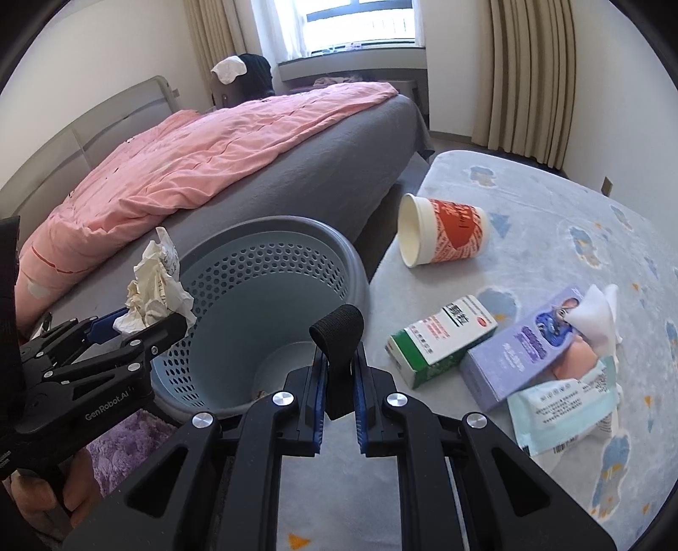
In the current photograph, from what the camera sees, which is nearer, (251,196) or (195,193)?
(195,193)

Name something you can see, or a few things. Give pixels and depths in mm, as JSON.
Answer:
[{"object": "black strap", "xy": [339, 335], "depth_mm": 102}, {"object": "table", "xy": [530, 204], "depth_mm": 314}]

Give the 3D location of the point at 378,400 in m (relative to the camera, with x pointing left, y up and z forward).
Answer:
(-0.012, -0.038, 0.079)

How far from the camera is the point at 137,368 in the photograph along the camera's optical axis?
0.09 m

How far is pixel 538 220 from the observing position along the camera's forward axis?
0.940 feet

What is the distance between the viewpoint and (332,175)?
1.738 ft

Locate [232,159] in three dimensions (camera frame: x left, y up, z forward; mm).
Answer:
(212, 246, 442)

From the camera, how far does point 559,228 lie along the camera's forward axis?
0.27 metres

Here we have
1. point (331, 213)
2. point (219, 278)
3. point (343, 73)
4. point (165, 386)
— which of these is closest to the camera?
point (165, 386)

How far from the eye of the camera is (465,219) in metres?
0.22

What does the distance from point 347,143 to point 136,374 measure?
62.1 cm

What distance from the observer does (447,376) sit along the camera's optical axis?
0.591 feet

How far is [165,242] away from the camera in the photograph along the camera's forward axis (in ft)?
0.51

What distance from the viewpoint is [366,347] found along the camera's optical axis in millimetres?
208

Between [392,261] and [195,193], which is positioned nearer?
[392,261]

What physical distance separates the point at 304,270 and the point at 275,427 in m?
0.31

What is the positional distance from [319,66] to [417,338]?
2.55 meters

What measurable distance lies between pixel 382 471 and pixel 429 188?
1.192 ft
